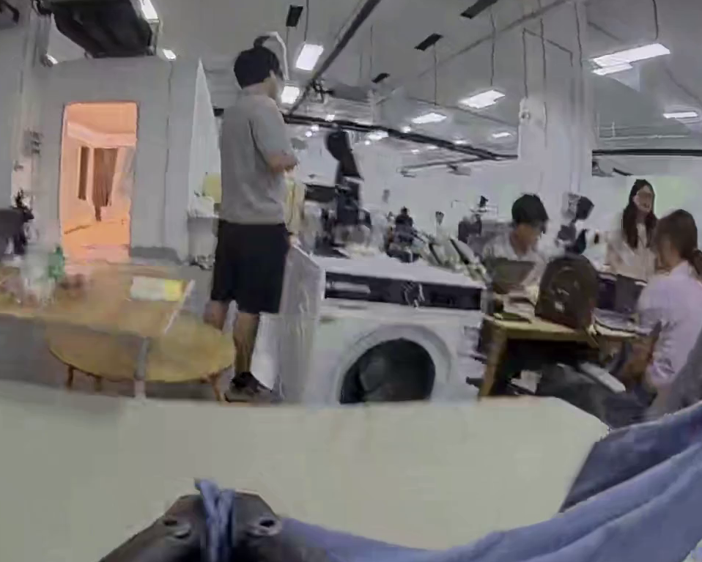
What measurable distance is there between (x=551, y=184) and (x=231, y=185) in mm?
5781

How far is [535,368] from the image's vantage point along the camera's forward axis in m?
1.746

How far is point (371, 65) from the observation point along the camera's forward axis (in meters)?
8.159

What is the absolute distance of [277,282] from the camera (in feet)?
6.265

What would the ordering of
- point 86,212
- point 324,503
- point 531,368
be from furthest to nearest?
point 86,212 > point 531,368 > point 324,503

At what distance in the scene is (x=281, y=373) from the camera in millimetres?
1590

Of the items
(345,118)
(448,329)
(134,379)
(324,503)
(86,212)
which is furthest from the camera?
(345,118)

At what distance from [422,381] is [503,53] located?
7.407 metres

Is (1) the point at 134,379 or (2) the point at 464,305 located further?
(2) the point at 464,305

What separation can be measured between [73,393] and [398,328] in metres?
0.951

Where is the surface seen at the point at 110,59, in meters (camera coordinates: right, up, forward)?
(-3.151, 3.306, 4.748)

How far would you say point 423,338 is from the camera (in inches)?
53.58

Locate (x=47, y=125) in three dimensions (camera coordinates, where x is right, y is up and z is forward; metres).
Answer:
(-4.071, 2.362, 4.531)

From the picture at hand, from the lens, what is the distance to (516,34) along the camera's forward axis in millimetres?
6337

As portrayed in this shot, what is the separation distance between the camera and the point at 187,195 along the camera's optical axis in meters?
5.563

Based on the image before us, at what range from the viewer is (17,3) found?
3446 millimetres

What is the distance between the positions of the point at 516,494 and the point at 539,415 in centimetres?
45.5

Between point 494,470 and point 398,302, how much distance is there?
614 mm

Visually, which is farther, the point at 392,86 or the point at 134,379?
the point at 392,86

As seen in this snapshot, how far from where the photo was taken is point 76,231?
5.048 m

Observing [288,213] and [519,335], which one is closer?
[519,335]

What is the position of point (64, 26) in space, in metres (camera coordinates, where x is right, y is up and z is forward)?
(-3.133, 3.262, 3.611)

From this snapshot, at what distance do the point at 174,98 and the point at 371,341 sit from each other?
17.692 ft
